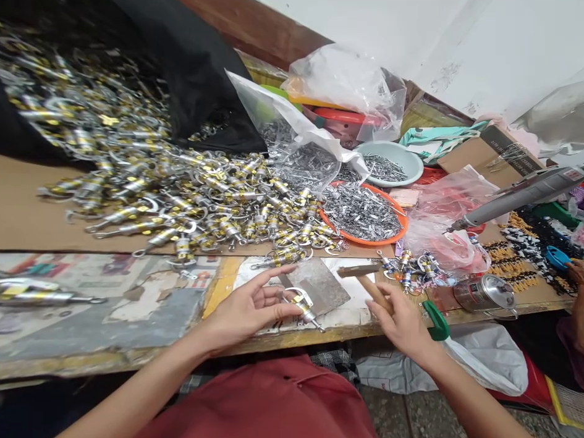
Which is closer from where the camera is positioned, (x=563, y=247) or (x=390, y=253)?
(x=390, y=253)

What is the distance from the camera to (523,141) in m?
0.371

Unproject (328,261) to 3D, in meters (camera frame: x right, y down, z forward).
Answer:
(0.070, 0.111, 0.391)

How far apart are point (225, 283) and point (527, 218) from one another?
1212 millimetres

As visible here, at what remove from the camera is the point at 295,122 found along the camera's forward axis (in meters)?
0.427

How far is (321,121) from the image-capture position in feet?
1.711

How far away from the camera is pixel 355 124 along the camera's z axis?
50.4cm

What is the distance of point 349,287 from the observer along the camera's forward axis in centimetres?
36.5

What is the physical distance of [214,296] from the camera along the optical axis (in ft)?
1.126

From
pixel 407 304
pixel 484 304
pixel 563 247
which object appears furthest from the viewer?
pixel 563 247

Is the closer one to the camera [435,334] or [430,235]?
[435,334]

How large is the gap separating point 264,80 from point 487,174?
731 millimetres

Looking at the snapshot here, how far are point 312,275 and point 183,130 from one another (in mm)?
402

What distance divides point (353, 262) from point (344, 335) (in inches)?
6.32

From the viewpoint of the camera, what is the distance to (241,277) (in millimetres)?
359

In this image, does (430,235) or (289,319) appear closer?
(289,319)

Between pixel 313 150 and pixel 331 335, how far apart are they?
543 millimetres

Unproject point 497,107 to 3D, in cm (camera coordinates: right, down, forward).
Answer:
(62.2, -47.7, 43.6)

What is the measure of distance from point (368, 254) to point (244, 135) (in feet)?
1.398

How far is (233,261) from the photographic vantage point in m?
0.380

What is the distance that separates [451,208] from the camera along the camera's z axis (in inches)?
16.61

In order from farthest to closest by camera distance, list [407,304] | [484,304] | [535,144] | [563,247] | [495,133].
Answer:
[563,247] > [535,144] > [495,133] > [484,304] > [407,304]

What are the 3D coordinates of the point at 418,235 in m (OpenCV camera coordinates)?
(0.304, 0.055, 0.417)
